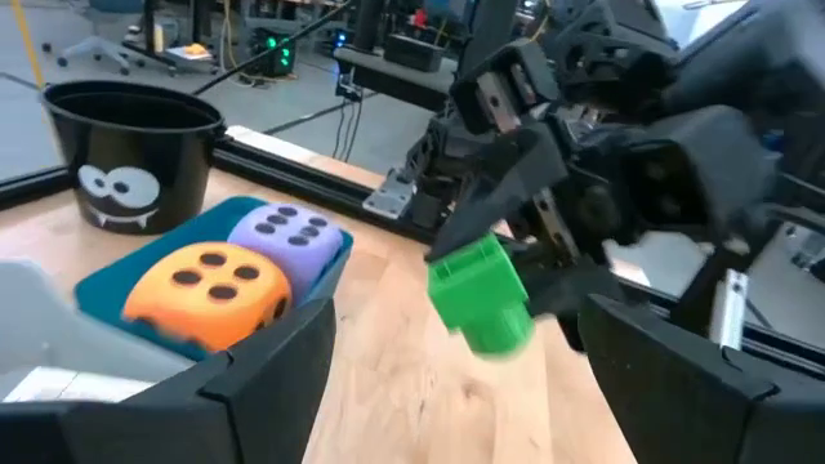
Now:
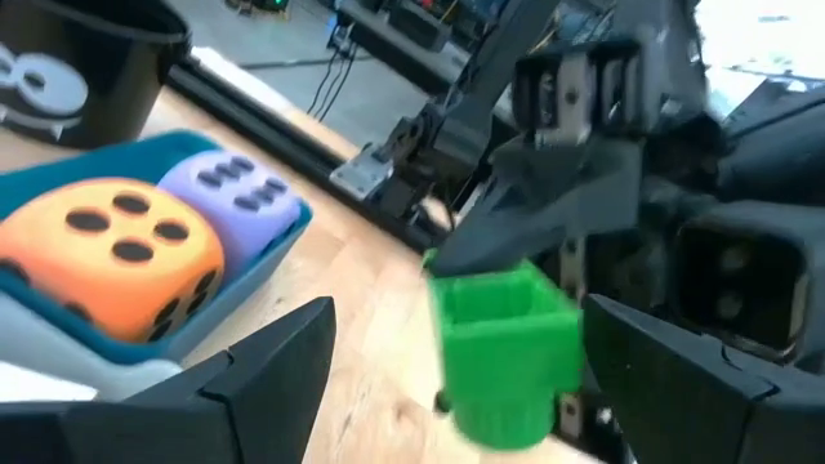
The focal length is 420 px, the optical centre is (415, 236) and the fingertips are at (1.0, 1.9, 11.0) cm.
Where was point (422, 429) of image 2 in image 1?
[491, 403]
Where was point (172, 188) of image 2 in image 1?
[238, 241]
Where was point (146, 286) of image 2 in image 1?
[238, 317]
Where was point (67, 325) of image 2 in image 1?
[191, 354]
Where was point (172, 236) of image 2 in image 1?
[248, 276]
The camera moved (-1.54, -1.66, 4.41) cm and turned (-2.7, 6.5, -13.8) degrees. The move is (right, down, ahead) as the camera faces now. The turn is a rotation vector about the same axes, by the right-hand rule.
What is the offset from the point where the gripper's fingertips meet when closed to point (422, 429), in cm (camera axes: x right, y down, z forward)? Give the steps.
Same point in image 1: (491, 403)
Lens distortion: small
Corrected for the turn = (491, 403) rotated by (2.7, -6.5, 13.8) degrees = (404, 387)
Shift in y = 387 - 429 = -42 px
Pixels from centre = 387 - 236 = 151 px
Depth = (focal length * move down - pixels from centre * move ahead) / shift = (420 * (-1.66) - 151 * 4.41) / (-42) = (-697.2 - 665.91) / (-42) = -1363.11 / (-42) = 32.5 cm
Right of the camera = (x - centre x) * depth / focal length = (422 - 415) * 32.5 / 420 = 0.5 cm
Down from the camera = (y - centre y) * depth / focal length = (429 - 236) * 32.5 / 420 = 14.9 cm
Offset = (right, down, depth) - fingertips = (0.5, 14.9, 32.5) - (1.0, 1.9, 11.0) = (-0.5, 13.0, 21.5) cm
If I closed now, would that point be between the fingertips? no
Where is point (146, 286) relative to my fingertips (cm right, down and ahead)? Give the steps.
Same point in image 1: (238, 317)
Lens distortion: small
Corrected for the turn = (238, 317) rotated by (2.7, -6.5, 13.8) degrees = (167, 248)
Shift in y = 248 - 286 = -38 px
Pixels from centre = 248 - 236 = 12 px
Depth = (focal length * move down - pixels from centre * move ahead) / shift = (420 * (-1.66) - 12 * 4.41) / (-38) = (-697.2 - 52.92) / (-38) = -750.12 / (-38) = 19.7 cm
Right of the camera ≈ -12.8 cm
Down from the camera ≈ 2.4 cm
Offset = (right, down, depth) - fingertips = (-12.8, 2.4, 19.7) - (1.0, 1.9, 11.0) = (-13.8, 0.5, 8.7) cm
If I closed now, would that point be between the fingertips? no
